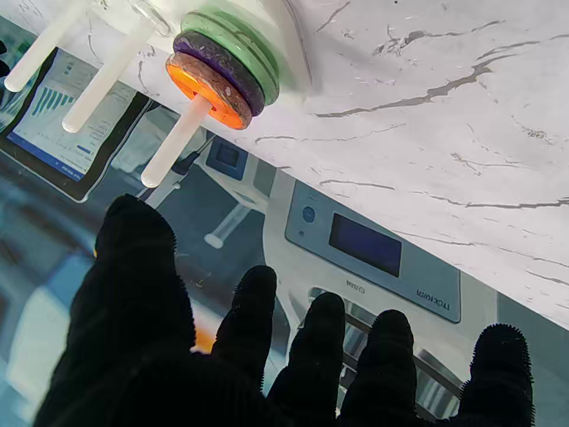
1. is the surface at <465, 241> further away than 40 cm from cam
No.
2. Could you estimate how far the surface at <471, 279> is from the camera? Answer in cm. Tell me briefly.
The depth of the surface at <471, 279> is 50.3 cm.
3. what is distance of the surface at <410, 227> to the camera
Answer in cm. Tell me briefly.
The surface at <410, 227> has a depth from the camera of 30.3 cm.
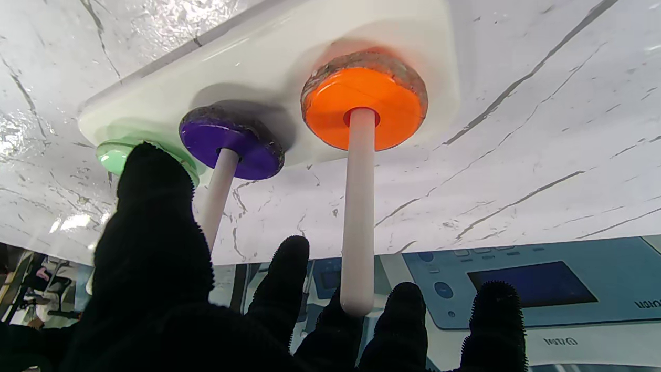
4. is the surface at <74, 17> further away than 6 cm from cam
Yes.
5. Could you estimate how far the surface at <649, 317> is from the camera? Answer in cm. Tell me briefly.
The depth of the surface at <649, 317> is 34.0 cm.
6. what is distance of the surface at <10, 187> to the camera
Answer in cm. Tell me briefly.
The surface at <10, 187> has a depth from the camera of 29.7 cm.
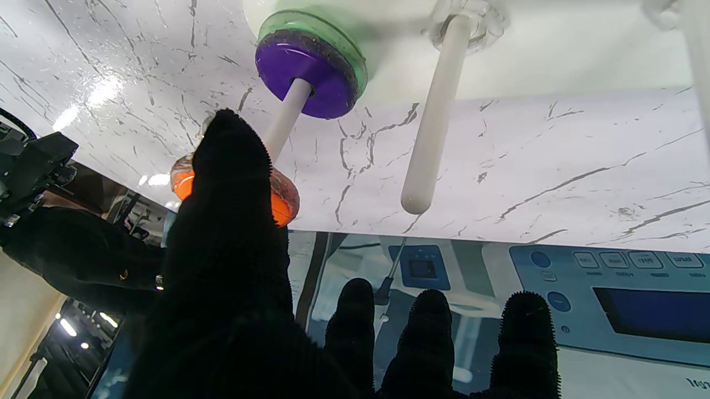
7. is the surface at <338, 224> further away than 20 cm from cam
Yes.
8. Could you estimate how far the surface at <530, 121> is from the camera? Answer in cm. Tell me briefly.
The depth of the surface at <530, 121> is 17.1 cm.
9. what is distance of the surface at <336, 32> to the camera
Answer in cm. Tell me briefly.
The surface at <336, 32> has a depth from the camera of 13.2 cm.
